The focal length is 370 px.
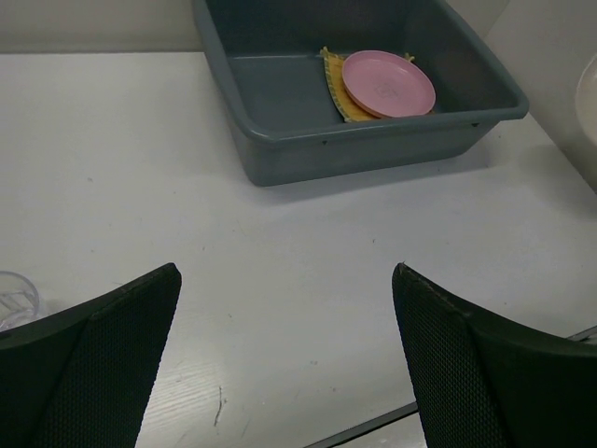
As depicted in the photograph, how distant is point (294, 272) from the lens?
517 mm

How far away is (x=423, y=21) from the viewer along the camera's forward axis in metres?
0.767

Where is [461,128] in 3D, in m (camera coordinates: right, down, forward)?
(0.263, -0.160, 0.590)

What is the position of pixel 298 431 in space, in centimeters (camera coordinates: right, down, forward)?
(0.0, 23.5, 41.9)

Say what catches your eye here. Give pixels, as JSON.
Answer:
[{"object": "clear cup", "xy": [17, 297]}]

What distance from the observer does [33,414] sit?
6.7 centimetres

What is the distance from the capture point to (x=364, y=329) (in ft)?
1.633

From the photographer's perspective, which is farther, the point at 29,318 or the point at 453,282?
the point at 453,282

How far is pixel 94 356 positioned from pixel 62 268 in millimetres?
439

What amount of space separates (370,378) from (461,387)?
1.367 ft

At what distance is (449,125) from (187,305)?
454 millimetres

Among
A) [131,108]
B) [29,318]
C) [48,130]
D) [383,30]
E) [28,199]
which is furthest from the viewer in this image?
[383,30]

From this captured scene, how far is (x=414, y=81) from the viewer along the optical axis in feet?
2.496

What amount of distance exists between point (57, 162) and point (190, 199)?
0.644 ft

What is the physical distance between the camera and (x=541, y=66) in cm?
84.9

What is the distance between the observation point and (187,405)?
40.7 centimetres

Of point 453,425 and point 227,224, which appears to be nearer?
point 453,425

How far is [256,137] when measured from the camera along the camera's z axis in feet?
1.446
